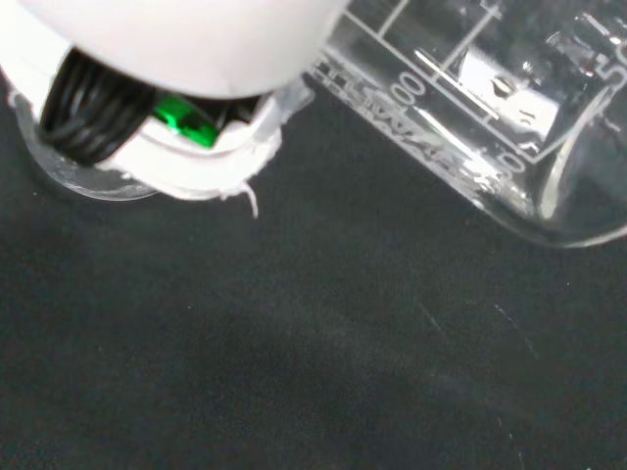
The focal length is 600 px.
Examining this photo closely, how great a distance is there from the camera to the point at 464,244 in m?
0.266

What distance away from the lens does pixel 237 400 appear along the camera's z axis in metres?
0.215

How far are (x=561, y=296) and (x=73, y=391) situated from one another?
20.8cm

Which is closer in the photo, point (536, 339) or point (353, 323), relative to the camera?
point (353, 323)

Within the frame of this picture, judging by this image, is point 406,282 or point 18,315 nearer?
point 18,315

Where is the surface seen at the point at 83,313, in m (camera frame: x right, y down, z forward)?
(-0.080, 0.027, 0.207)

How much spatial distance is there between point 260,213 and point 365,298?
0.055 meters

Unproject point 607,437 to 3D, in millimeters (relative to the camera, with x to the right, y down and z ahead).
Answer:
(126, 87, 262)

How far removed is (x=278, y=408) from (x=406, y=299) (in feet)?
0.228

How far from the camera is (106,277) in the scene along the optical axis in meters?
0.212

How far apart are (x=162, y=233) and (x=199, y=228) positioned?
14 millimetres

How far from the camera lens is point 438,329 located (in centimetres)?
25.0

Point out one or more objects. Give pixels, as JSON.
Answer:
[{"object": "held beaker", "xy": [491, 99]}]

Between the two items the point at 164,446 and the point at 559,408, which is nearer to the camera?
the point at 164,446

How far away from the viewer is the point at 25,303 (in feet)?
0.662

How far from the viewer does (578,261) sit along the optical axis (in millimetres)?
283

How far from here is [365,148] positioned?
0.864 ft

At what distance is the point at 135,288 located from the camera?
215mm
